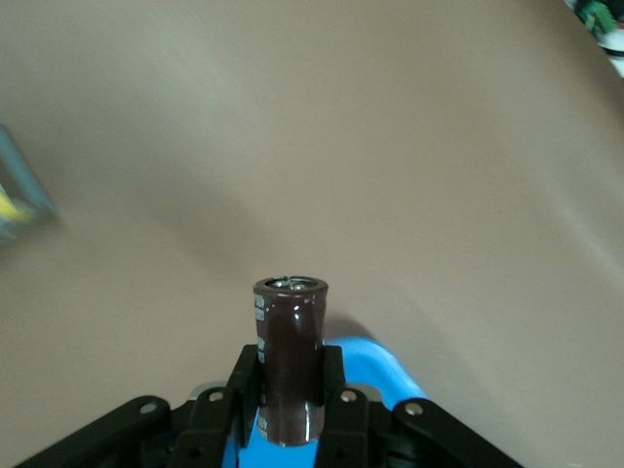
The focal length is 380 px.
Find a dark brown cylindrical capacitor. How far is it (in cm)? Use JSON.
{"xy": [289, 301], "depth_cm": 13.6}
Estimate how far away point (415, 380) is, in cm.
31.6
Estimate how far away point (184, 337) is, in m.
0.31
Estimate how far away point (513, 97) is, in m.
0.32
